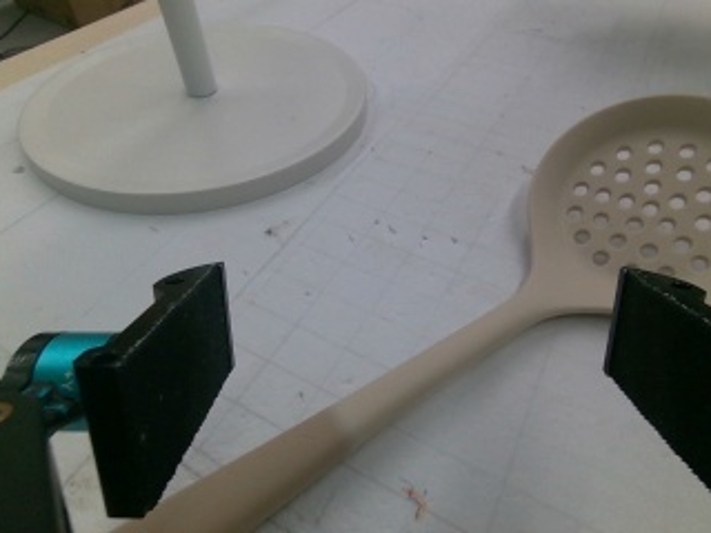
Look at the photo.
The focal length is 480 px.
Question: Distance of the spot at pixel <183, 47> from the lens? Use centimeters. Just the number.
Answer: 28.4

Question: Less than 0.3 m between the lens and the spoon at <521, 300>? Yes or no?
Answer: yes

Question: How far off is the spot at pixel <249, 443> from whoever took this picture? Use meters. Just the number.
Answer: 0.168

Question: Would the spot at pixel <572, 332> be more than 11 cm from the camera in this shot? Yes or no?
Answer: yes

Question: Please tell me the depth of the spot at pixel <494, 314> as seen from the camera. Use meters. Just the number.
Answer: 0.199

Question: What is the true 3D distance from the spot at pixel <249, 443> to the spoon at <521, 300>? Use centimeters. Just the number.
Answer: 12.1

